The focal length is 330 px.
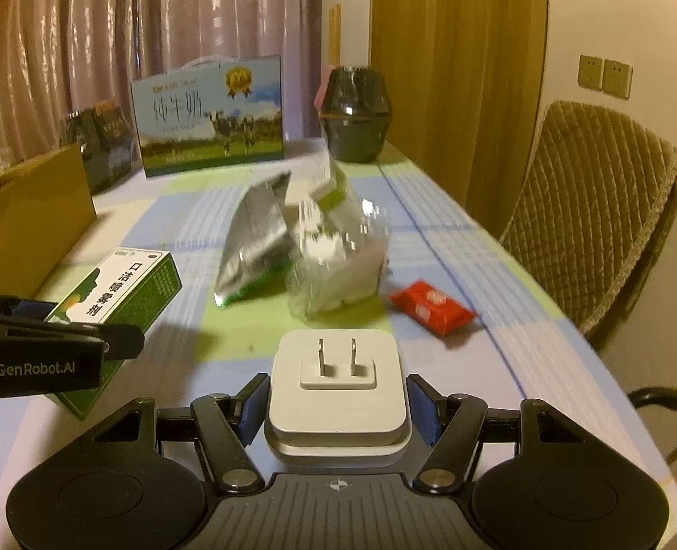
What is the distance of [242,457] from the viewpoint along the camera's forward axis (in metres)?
0.061

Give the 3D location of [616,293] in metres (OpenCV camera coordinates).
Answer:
(0.558, 0.025, 0.505)

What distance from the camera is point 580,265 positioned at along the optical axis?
2.016ft

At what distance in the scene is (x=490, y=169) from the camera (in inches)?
33.81

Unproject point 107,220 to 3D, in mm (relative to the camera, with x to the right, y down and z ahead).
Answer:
(-351, -90, 422)

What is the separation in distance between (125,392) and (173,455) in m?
0.080

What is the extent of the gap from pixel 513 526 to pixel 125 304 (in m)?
0.195

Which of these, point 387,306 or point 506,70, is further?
point 506,70

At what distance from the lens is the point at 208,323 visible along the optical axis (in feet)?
0.830

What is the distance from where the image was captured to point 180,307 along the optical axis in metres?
0.268

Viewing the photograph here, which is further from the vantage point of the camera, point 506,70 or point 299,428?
point 506,70

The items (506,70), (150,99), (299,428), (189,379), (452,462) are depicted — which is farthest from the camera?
(506,70)

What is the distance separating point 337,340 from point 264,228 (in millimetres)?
165

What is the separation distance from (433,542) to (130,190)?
0.658m

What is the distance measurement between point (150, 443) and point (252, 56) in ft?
5.224

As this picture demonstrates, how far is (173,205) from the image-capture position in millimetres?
446

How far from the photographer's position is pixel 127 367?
0.209 metres

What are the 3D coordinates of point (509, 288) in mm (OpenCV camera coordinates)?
(163, 11, 292)

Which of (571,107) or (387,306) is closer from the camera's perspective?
(387,306)

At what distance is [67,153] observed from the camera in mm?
330

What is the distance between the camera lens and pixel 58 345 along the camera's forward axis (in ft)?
0.281

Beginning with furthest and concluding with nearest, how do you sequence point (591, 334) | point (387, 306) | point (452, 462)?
point (591, 334)
point (387, 306)
point (452, 462)

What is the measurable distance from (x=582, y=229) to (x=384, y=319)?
635 millimetres
